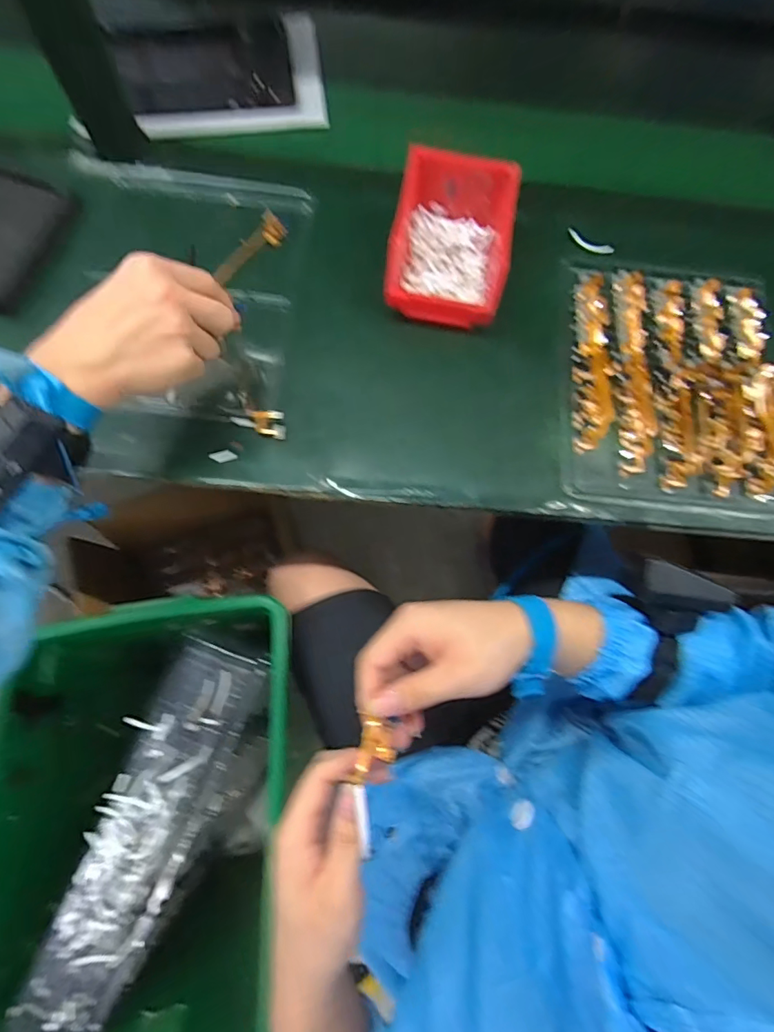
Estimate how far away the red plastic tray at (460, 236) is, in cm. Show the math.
Edges: (467, 155), (436, 325)
Physical span ≈ 17.1 cm
Apparent span = √((467 − 436)² + (325 − 155)²) = 173 px
Focal length ≈ 470 px
Depth = focal length × physical span ÷ apparent span = 470 × 17.1 ÷ 173 = 46.5 cm
